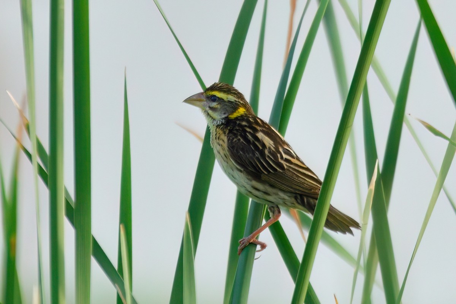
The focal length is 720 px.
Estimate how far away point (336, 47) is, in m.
0.38
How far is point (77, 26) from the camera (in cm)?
31.0
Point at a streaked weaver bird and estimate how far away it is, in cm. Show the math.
Pixel: (260, 160)
Endpoints: (201, 92), (350, 233)
Span in pixels = √((350 − 201)² + (233 − 92)²) = 205 px
Actual span ≈ 13.0 cm
Depth = focal length × actual span ÷ span in pixels = 720 × 13.0 ÷ 205 = 45.7 cm
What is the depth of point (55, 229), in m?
0.31
